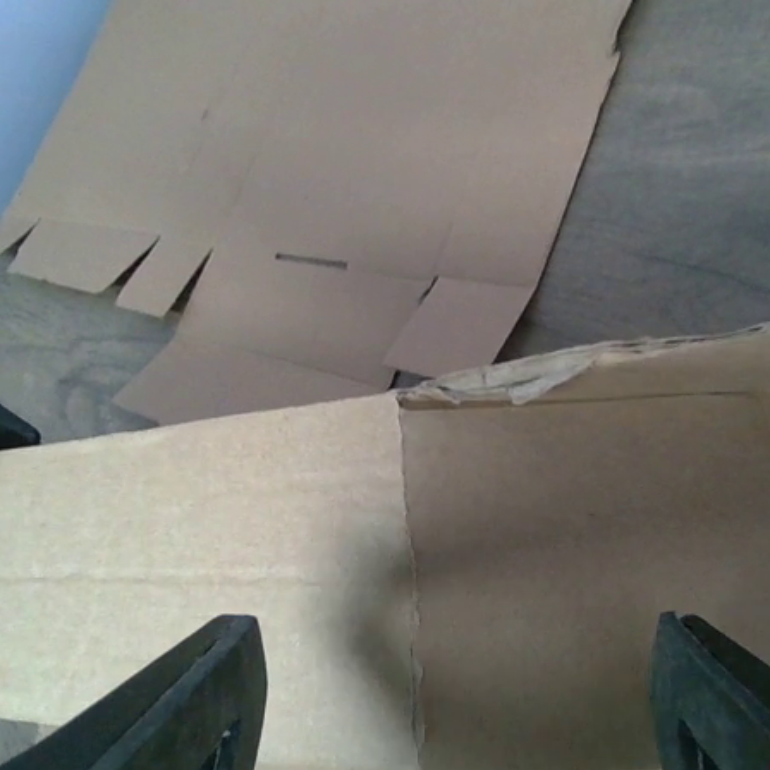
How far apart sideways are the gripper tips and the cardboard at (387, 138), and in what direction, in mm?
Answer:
41 to the left
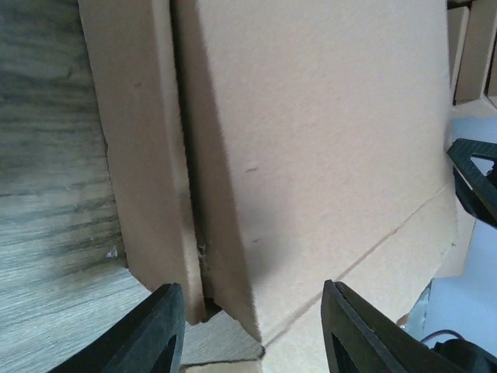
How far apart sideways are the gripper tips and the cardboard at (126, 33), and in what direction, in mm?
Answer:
42 to the left
